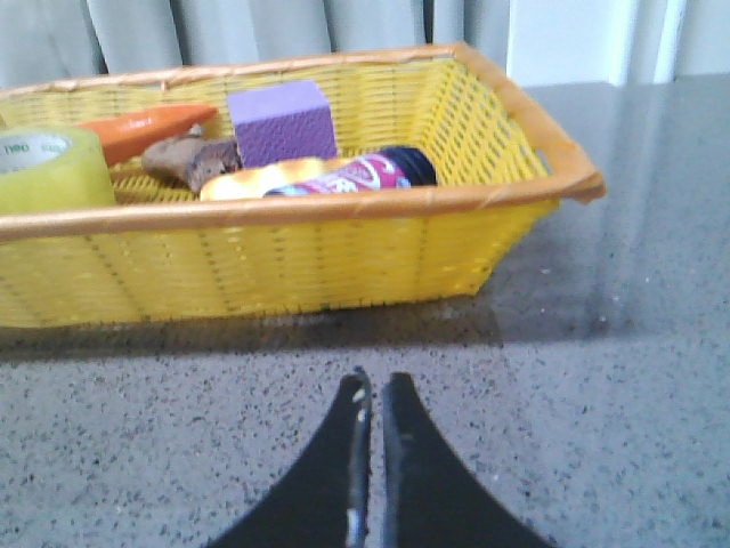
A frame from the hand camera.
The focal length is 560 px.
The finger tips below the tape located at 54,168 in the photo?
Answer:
Yes.
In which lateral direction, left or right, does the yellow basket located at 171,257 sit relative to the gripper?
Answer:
Left, as far as I can tell.
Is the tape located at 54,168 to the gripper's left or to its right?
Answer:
Left, as far as I can tell.
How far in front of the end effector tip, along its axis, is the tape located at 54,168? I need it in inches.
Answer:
About 8.0 in, forward only.
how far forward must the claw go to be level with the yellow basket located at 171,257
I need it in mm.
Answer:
104 mm from the fingertips.
